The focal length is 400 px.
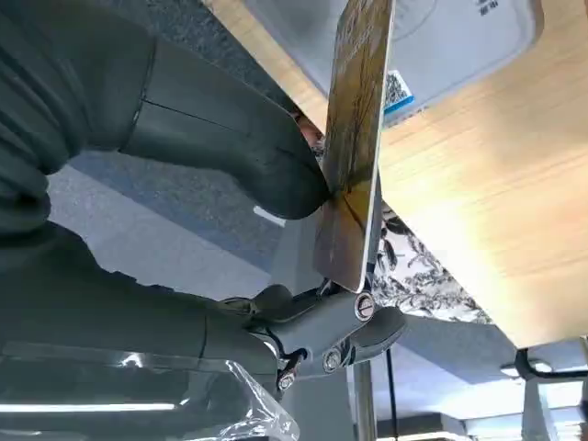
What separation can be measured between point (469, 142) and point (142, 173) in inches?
48.83

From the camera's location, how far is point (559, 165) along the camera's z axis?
237 millimetres

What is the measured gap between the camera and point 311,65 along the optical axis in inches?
6.88

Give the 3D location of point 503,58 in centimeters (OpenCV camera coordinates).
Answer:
(8.2, -6.4, 15.0)

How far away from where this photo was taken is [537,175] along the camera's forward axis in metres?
0.246

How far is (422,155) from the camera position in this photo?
0.235 metres

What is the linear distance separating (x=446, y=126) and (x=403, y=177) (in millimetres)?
45

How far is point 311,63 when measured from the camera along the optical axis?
17.4 cm

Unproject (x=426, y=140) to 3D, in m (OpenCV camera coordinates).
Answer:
(0.077, -0.047, 0.225)

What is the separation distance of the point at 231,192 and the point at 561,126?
122.0cm

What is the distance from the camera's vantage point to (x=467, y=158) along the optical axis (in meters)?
0.235

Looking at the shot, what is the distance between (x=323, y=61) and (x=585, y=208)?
0.747 ft

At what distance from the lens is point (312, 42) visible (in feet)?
0.544

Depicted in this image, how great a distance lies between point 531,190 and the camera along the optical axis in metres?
0.256

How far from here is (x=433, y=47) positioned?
5.75 inches

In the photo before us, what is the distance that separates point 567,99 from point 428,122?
0.073m

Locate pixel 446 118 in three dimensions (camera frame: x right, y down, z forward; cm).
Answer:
(8.4, -5.6, 21.3)
